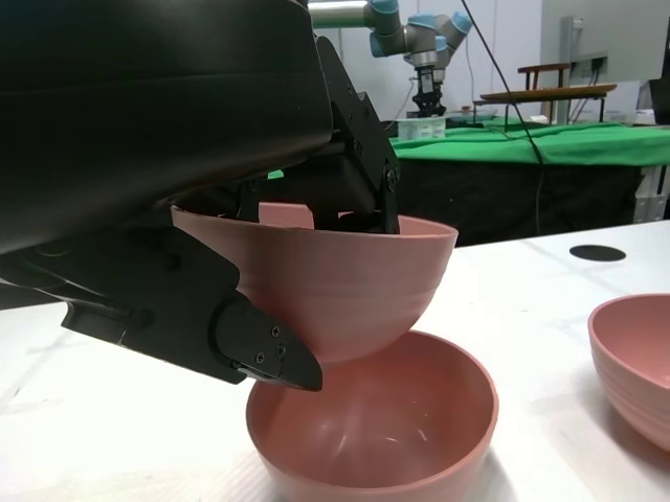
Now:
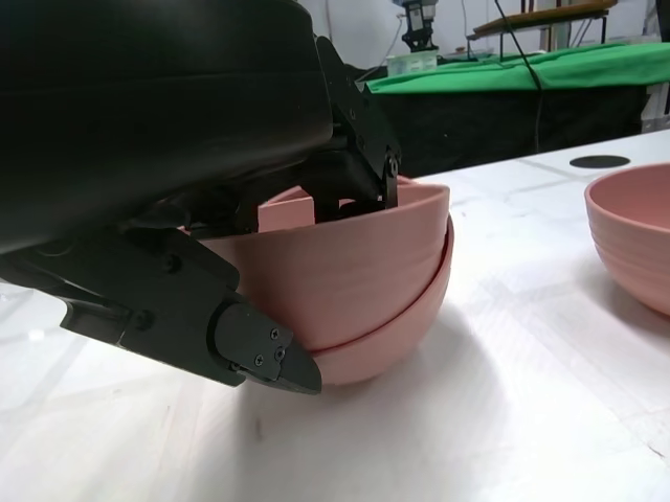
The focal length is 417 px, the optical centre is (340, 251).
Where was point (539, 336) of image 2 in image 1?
[542, 455]
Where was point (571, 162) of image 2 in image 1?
[570, 250]
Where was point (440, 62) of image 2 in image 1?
[448, 125]
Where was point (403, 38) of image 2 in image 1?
[414, 99]
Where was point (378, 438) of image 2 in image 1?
out of view
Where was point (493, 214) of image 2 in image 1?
[498, 305]
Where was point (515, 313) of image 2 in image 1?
[520, 425]
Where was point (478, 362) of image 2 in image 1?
[486, 480]
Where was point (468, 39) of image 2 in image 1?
[475, 104]
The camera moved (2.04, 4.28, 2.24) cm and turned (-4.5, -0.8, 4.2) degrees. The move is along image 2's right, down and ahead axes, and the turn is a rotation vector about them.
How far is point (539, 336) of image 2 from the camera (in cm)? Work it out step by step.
Match in image 1: (542, 455)
Lens distortion: small
With the camera's turn undone = (542, 455) rotated by (4.5, 0.8, -4.2) degrees = (555, 402)
Parallax in y = 402 - 336 = 66 px
Pixels from centre = 402 - 251 = 151 px
Depth = (focal length * move down - pixels from centre * move ahead) / parallax = (417 * 4.28 - 151 * 2.24) / 66 = (1784.76 - 338.24) / 66 = 1446.52 / 66 = 21.9 cm
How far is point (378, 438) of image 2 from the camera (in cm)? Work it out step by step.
Match in image 1: out of view, so can't triangulate
Depth: about 16.7 cm
